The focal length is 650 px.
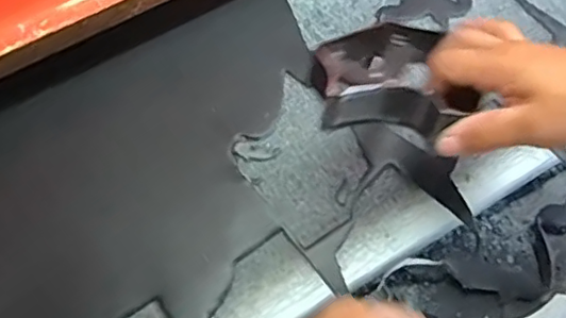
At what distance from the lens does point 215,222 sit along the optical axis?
1.629ft

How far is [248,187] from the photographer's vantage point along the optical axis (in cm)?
50.4

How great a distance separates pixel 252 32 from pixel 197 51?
0.053 metres

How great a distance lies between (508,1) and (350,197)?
0.245 m

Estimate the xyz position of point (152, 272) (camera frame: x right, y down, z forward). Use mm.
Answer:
(-94, 82, 484)

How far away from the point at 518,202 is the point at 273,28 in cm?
26.0

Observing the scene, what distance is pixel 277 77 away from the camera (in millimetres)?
553

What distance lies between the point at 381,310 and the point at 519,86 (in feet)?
0.515

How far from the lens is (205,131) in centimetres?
54.4

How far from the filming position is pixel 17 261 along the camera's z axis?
52.0 centimetres

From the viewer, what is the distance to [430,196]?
0.495 meters

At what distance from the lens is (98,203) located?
0.536 metres

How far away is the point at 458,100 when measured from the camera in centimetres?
42.9

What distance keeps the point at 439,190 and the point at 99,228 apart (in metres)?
0.268

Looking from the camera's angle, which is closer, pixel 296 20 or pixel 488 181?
pixel 488 181

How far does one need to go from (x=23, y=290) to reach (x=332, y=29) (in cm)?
32.5

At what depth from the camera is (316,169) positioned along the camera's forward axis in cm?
50.9

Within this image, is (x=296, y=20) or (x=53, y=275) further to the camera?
(x=296, y=20)

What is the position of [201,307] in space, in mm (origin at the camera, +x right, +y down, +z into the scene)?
(-56, 104, 464)

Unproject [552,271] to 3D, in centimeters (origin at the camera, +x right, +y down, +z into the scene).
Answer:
(21.1, 8.7, 49.6)
